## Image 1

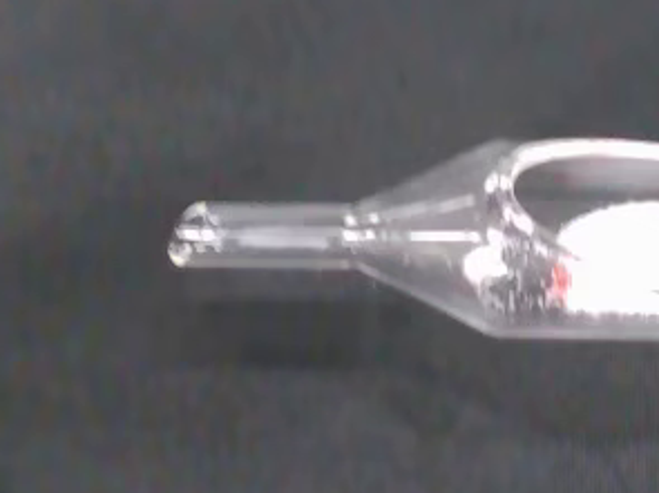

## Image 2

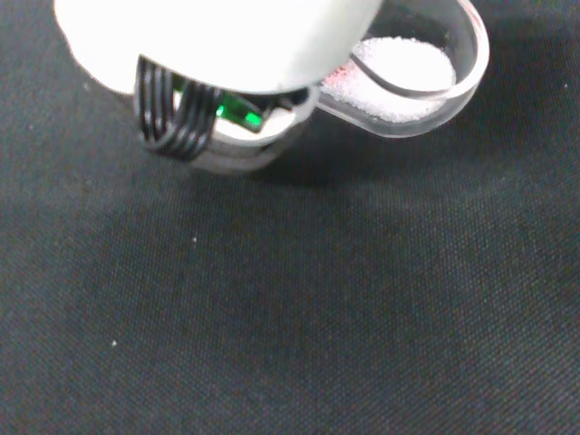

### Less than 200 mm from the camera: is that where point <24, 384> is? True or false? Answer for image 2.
true

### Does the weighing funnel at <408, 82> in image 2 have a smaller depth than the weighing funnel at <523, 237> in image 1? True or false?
true

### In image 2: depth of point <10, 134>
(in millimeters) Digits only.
139

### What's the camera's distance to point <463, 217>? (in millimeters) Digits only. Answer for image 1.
245

